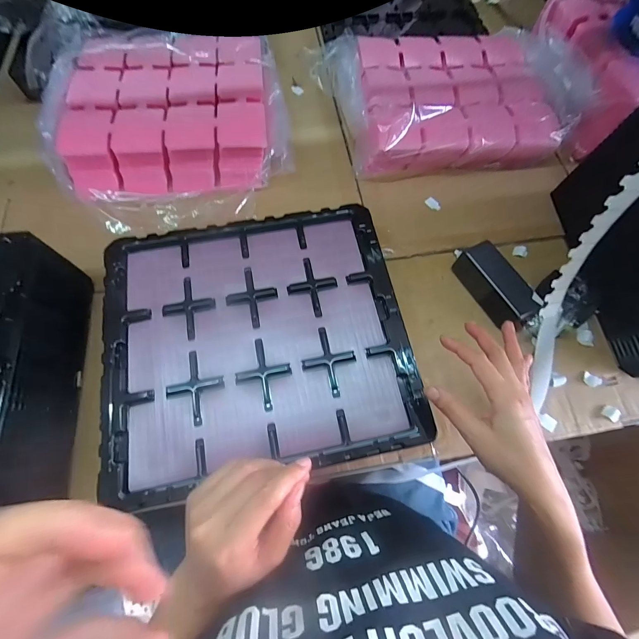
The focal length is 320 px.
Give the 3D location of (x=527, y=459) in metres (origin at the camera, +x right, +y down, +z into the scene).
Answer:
(0.183, 0.123, 0.286)

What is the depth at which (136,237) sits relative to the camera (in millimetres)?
445

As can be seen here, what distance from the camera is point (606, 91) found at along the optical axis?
0.516 meters

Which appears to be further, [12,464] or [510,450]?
[12,464]

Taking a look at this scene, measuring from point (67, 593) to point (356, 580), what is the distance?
0.691 feet

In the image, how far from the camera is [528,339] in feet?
1.566

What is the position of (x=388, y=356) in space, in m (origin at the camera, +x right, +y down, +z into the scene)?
(0.086, 0.046, 0.406)

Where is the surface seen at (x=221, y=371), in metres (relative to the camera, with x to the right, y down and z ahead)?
(-0.119, 0.064, 0.394)

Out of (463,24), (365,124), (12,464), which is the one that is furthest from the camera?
(463,24)

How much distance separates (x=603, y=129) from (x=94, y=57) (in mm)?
862

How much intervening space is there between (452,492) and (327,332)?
17.72 inches

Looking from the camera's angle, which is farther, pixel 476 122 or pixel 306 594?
pixel 476 122

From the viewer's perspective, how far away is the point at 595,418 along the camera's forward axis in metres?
0.446

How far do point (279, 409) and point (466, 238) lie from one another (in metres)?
0.423

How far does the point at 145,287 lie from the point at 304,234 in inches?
8.84

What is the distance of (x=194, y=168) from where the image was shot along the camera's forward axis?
540 mm

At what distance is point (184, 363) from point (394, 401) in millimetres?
259

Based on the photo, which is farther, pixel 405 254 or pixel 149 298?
pixel 405 254

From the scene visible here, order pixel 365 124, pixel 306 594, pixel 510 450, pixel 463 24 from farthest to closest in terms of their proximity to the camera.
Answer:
pixel 463 24
pixel 365 124
pixel 510 450
pixel 306 594

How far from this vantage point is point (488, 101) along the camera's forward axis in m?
0.550

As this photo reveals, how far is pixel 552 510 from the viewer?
282 mm

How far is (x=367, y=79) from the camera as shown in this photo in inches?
22.72

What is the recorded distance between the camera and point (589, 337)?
0.485 m
